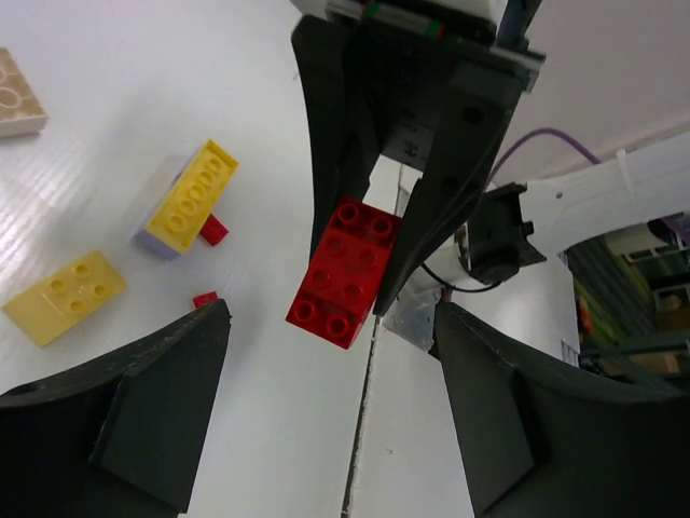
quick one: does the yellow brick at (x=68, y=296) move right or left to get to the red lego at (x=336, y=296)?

right

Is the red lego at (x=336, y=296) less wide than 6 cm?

yes

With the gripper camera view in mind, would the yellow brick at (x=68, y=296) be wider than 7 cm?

no

